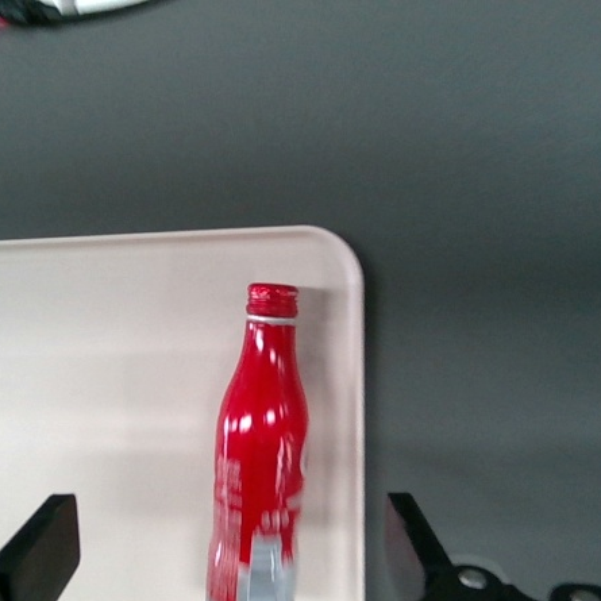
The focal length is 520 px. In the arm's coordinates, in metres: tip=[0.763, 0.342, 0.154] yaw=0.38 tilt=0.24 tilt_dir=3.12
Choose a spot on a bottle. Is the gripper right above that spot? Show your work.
Bottle: at (259, 455)
Spot straight below the gripper: (297, 411)
Offset right in the image ≈ -0.018 m
Offset up in the image ≈ -0.021 m
Image right, in the arm's axes = (cos(yaw), sin(yaw)) = (cos(0.38), sin(0.38)) = (0.929, 0.371)
Image up, in the arm's axes = (-sin(yaw), cos(yaw)) = (-0.371, 0.929)
Move = offset right × image right + offset up × image up = -0.018 × (0.929, 0.371) + (-0.021) × (-0.371, 0.929) = (-0.009, -0.026) m
Target = tip + move = (0.763, 0.342) + (-0.009, -0.026) = (0.754, 0.316) m
Distance to move = √((-0.009)² + (-0.026)²) = 0.028 m
Lined up (within 0.02 m)? 0.028 ≥ 0.02, so no
